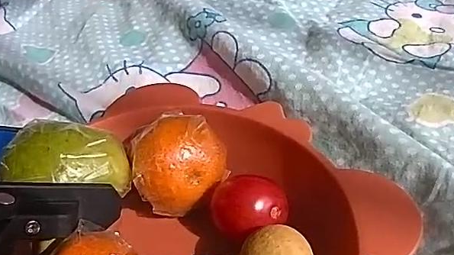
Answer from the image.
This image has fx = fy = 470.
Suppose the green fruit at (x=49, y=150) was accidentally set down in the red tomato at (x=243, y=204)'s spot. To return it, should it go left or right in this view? Left
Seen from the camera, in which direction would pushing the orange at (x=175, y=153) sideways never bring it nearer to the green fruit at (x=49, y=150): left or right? Right
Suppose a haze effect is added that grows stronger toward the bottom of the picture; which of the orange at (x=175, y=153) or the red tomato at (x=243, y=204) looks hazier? The red tomato
